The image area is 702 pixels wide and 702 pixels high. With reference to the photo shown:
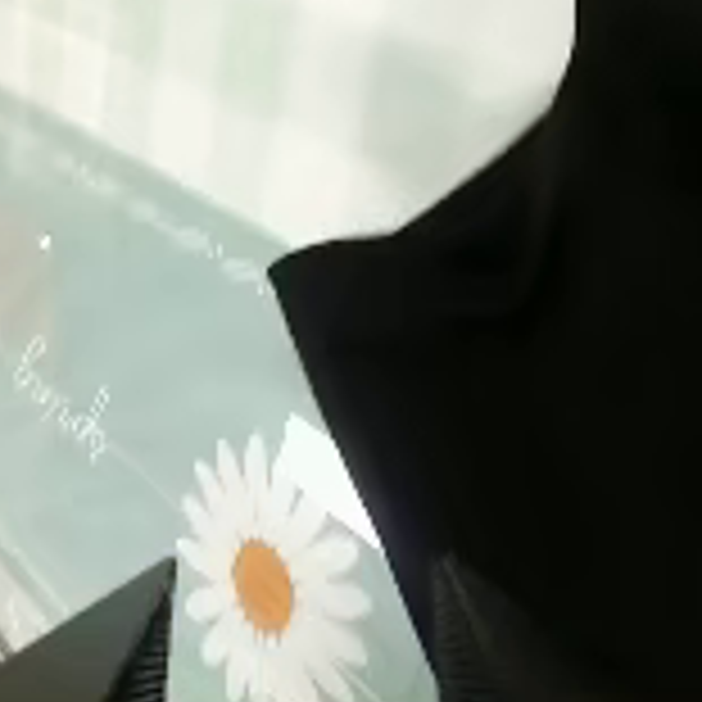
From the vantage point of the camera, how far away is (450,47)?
32.1 cm

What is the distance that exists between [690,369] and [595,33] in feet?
0.30

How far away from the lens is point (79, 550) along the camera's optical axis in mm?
563

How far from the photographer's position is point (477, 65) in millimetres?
314

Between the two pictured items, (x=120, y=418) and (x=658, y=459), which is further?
(x=120, y=418)

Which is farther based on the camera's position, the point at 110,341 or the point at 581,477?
the point at 110,341

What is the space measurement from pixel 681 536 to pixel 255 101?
223 mm

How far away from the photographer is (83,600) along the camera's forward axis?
1.860 feet

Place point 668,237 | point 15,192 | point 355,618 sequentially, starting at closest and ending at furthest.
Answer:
1. point 668,237
2. point 355,618
3. point 15,192

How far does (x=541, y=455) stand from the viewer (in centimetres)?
30.7

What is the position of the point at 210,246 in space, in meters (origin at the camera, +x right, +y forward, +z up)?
(-0.058, 0.431, 0.043)

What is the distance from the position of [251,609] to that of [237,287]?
0.14 m

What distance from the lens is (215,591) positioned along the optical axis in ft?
1.51

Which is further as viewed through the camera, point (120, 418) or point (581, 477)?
point (120, 418)

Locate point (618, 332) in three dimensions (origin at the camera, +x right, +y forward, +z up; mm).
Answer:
(72, 284, 5)

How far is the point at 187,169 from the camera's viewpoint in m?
0.44

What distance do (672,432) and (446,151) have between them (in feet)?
0.37

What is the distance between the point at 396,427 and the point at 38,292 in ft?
0.96

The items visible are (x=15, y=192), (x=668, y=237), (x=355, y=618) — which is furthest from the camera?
(x=15, y=192)

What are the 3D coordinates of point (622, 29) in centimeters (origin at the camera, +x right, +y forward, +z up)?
(6.9, 27.2, 8.2)

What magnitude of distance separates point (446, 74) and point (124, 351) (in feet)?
0.78

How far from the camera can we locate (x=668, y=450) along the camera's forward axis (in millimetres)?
278

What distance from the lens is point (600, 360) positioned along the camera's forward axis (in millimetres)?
289
